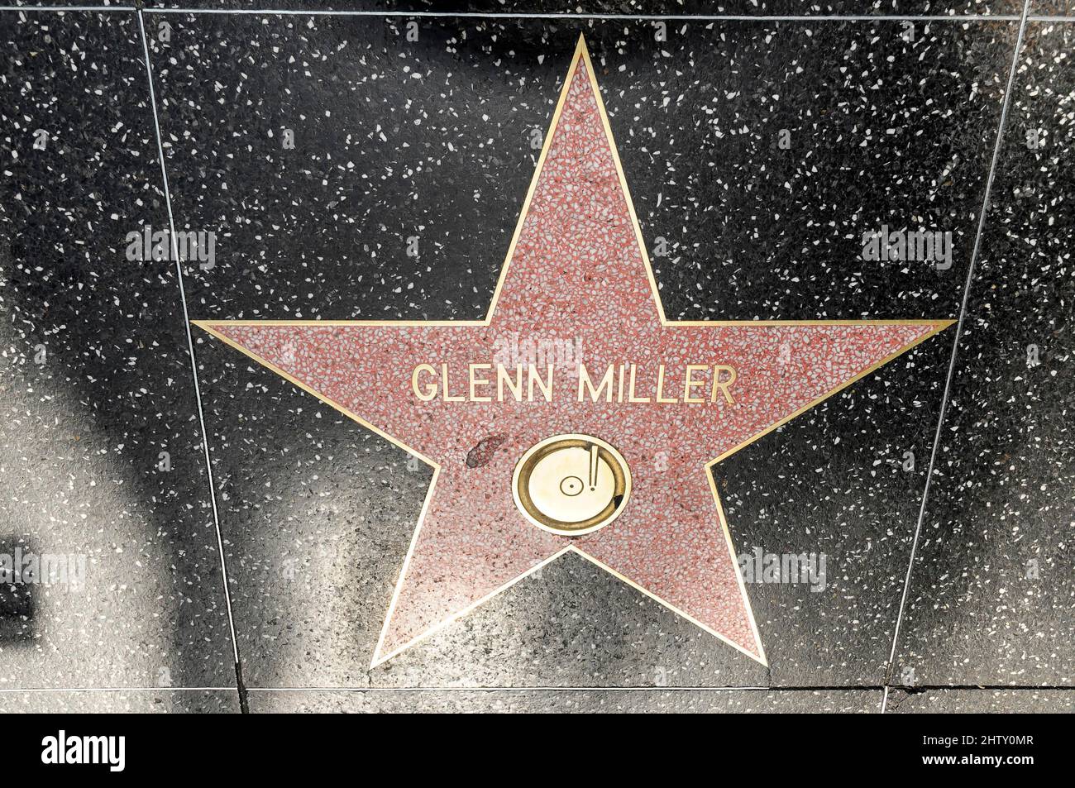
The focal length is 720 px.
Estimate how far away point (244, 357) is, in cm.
86.7
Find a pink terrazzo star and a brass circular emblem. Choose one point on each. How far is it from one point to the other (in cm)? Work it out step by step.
Pink terrazzo star: at (601, 325), depth ≈ 85.2 cm
Brass circular emblem: at (570, 484), depth ≈ 88.2 cm
Difference across the image ≈ 19.5 cm
Depth difference = 88.2 − 85.2 = 3.0 cm
Total distance = √(difference across the image² + depth difference²) = √(19.5² + 3.0²) = 19.7 cm
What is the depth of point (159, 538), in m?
0.907
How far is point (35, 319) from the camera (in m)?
0.857
